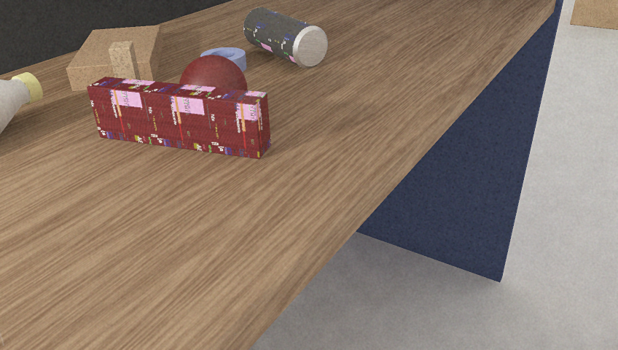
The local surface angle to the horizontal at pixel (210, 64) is 24°.
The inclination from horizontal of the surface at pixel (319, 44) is 90°.
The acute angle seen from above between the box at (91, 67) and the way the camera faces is 9°.
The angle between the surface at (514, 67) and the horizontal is 90°.
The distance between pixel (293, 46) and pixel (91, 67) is 0.236 m.
